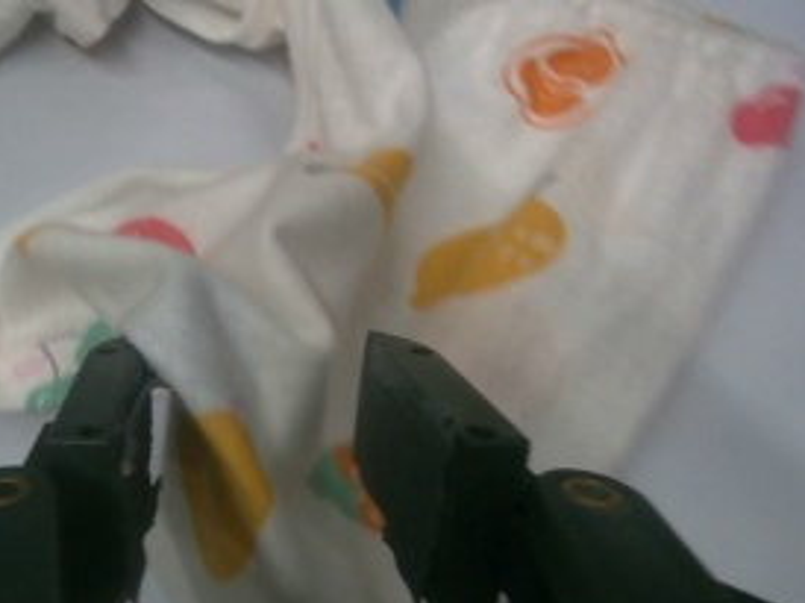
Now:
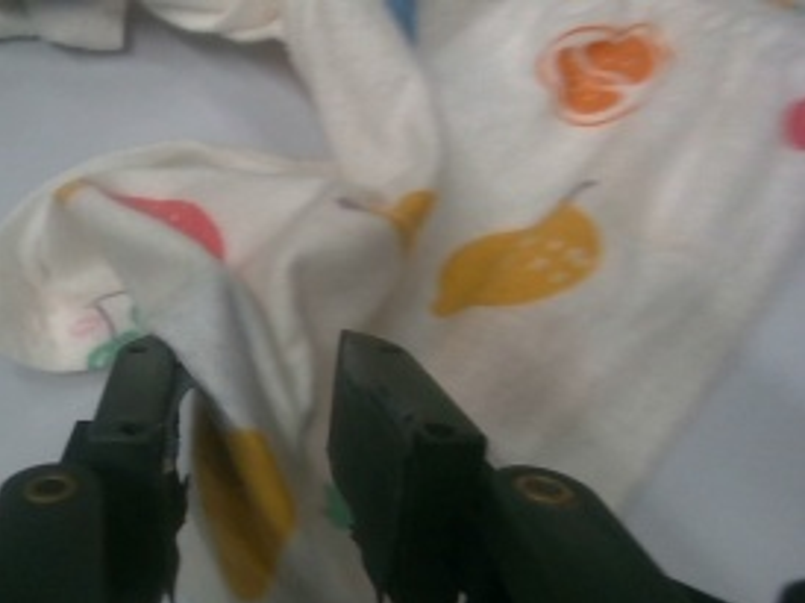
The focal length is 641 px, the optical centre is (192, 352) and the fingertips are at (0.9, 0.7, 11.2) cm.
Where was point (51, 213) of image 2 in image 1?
[7, 259]
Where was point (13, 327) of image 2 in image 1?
out of view
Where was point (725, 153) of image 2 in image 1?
[679, 147]
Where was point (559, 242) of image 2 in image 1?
[527, 232]
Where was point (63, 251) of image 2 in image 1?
[14, 299]
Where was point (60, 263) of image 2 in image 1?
[10, 310]
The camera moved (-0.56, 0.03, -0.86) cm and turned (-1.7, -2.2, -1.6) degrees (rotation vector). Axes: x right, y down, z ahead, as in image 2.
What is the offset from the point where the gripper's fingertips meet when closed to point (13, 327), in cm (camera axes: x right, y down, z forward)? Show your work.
Same point in image 1: out of view, so can't triangulate
Depth by eye ≈ 15.3 cm
Right of the camera = (x - centre x) * depth / focal length = (13 - 192) * 15.3 / 641 = -4.3 cm
Down from the camera = (y - centre y) * depth / focal length = (327 - 352) * 15.3 / 641 = -0.6 cm
From the fingertips = (right, down, depth) - fingertips = (-4.3, -0.6, 15.3) - (0.9, 0.7, 11.2) = (-5.2, -1.3, 4.1) cm
Would closing now pinch that exact spot? no
